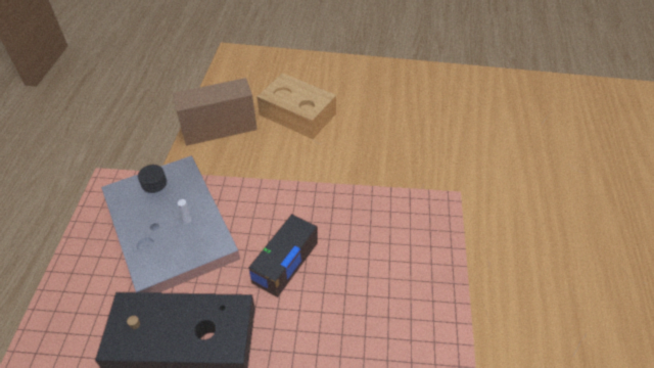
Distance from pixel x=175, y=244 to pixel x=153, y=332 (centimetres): 9.3
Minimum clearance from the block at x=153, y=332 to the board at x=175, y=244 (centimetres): 0.5
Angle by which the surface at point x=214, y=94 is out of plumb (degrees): 90
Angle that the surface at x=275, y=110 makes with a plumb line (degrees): 1
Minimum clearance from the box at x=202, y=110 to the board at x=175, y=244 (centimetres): 3.3
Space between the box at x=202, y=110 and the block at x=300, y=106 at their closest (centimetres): 0.8
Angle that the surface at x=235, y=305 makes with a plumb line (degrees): 90
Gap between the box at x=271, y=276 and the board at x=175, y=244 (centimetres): 2.5
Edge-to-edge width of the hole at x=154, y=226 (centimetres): 0.9
